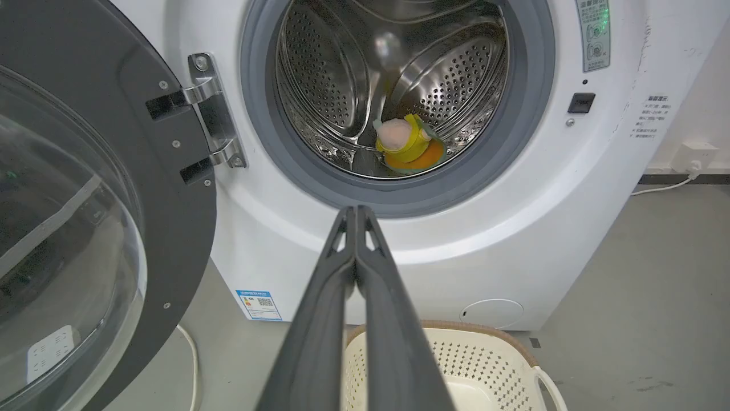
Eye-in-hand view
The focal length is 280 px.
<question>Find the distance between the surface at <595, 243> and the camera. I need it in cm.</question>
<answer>Maybe 38.5 cm.</answer>
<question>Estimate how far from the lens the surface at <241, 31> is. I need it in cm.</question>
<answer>28.2 cm from the camera.</answer>
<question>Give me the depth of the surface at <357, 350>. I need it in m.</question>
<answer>The depth is 0.453 m.</answer>
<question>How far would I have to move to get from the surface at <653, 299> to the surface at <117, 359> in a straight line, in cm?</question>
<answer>Estimated: 95.8 cm.</answer>
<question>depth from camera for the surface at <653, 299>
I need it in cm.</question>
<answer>Roughly 59.9 cm.</answer>
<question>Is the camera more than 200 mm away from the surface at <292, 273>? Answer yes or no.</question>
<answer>Yes.</answer>
